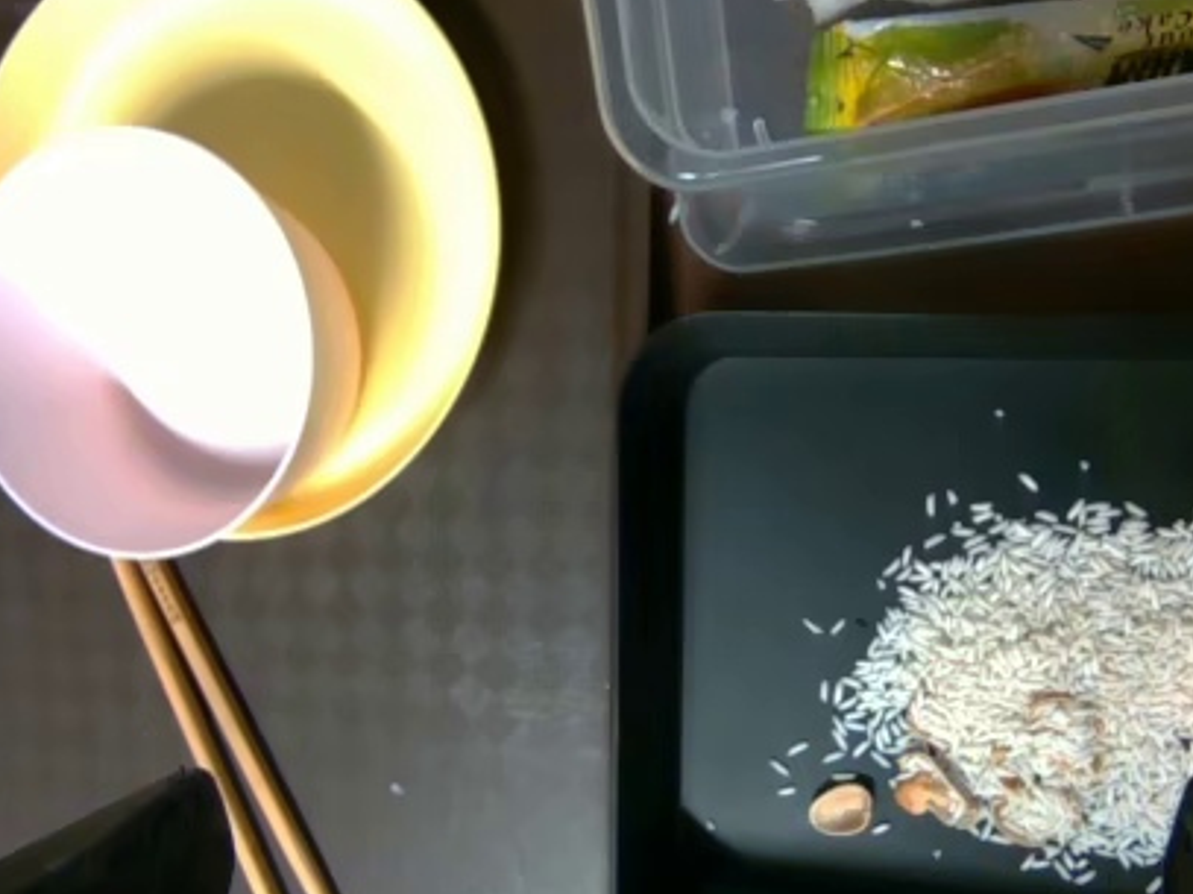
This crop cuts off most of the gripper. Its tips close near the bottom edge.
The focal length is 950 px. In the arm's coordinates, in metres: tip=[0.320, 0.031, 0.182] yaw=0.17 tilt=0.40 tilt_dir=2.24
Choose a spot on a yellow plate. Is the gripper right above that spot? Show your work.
Yellow plate: pixel (300, 74)
Spot straight below the gripper: (816, 579)
Error right in the image ≈ -0.162 m
Error up in the image ≈ 0.153 m
Image right, in the arm's axes = (cos(yaw), sin(yaw)) = (cos(0.17), sin(0.17)) = (0.986, 0.169)
Image up, in the arm's axes = (-sin(yaw), cos(yaw)) = (-0.169, 0.986)
Move = error right × image right + error up × image up = -0.162 × (0.986, 0.169) + 0.153 × (-0.169, 0.986) = (-0.186, 0.123) m
Goal = tip + move = (0.320, 0.031) + (-0.186, 0.123) = (0.134, 0.154) m
Length of the move = √((-0.186)² + 0.123²) = 0.223 m
Lined up (within 0.02 m)? 0.223 ≥ 0.02, so no
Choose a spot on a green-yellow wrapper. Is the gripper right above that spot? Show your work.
Green-yellow wrapper: pixel (924, 63)
Spot straight below the gripper: (816, 579)
Error right in the image ≈ 0.026 m
Error up in the image ≈ 0.136 m
Image right, in the arm's axes = (cos(yaw), sin(yaw)) = (cos(0.17), sin(0.17)) = (0.986, 0.169)
Image up, in the arm's axes = (-sin(yaw), cos(yaw)) = (-0.169, 0.986)
Move = error right × image right + error up × image up = 0.026 × (0.986, 0.169) + 0.136 × (-0.169, 0.986) = (0.003, 0.138) m
Goal = tip + move = (0.320, 0.031) + (0.003, 0.138) = (0.323, 0.169) m
Length of the move = √(0.003² + 0.138²) = 0.138 m
Lined up (within 0.02 m)? 0.138 ≥ 0.02, so no
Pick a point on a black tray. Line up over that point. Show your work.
Black tray: pixel (807, 420)
Spot straight below the gripper: (816, 579)
Error right in the image ≈ -0.003 m
Error up in the image ≈ 0.046 m
Image right, in the arm's axes = (cos(yaw), sin(yaw)) = (cos(0.17), sin(0.17)) = (0.986, 0.169)
Image up, in the arm's axes = (-sin(yaw), cos(yaw)) = (-0.169, 0.986)
Move = error right × image right + error up × image up = -0.003 × (0.986, 0.169) + 0.046 × (-0.169, 0.986) = (-0.011, 0.045) m
Goal = tip + move = (0.320, 0.031) + (-0.011, 0.045) = (0.309, 0.076) m
Length of the move = √((-0.011)² + 0.045²) = 0.046 m
Lined up already (within 0.02 m)? 0.046 ≥ 0.02, so no
